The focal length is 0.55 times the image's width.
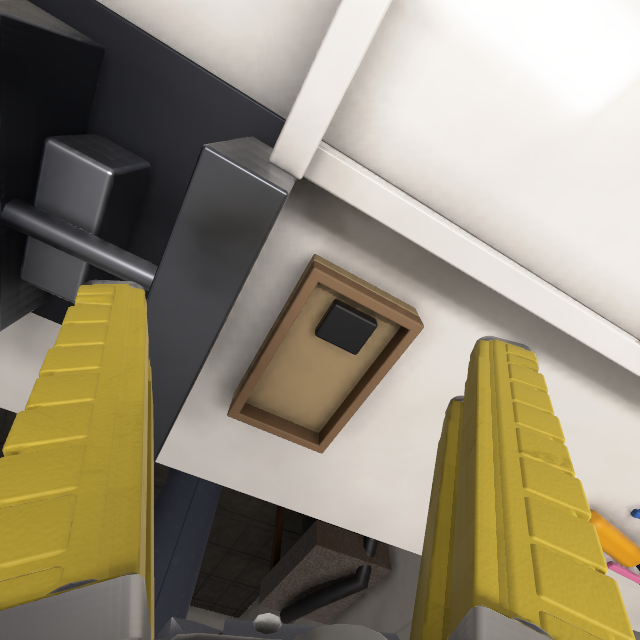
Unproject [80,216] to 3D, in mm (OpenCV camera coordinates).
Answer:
(-146, -63, 221)

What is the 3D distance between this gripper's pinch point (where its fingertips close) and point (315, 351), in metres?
0.201

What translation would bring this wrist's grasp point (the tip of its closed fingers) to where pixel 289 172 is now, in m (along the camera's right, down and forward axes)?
(-0.012, -0.093, 0.049)

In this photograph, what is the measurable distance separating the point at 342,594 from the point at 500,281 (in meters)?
1.418

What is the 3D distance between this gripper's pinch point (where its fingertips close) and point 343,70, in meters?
0.137

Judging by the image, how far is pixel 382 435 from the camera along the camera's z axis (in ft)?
1.389

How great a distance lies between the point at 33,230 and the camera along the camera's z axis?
211mm

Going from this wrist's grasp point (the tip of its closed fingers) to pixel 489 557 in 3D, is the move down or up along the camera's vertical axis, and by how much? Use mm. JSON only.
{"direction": "down", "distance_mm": 27}

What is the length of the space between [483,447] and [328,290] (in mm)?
239

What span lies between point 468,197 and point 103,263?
0.873ft

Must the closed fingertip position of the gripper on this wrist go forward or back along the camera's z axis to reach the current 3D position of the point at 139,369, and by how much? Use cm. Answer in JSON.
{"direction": "back", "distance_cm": 5.6}

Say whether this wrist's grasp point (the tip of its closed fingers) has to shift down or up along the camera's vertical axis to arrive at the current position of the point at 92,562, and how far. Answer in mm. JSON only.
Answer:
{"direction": "down", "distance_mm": 20}

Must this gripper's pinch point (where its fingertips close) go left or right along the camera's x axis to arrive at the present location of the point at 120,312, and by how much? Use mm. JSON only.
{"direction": "left", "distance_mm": 56}

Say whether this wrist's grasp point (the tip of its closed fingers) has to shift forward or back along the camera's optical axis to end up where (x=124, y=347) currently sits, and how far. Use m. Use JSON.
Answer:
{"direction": "back", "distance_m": 0.050}

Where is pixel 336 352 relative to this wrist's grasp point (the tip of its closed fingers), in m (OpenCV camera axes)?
(0.020, 0.017, 0.201)

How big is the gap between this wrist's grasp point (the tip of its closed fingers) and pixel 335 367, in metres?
0.213

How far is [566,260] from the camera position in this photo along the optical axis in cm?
31.3

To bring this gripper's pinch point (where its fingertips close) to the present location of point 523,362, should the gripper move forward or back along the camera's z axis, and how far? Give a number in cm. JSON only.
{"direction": "back", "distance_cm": 2.3}

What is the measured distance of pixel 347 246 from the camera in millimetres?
316

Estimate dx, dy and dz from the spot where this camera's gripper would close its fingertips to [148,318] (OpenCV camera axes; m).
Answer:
(-0.084, -0.015, 0.040)
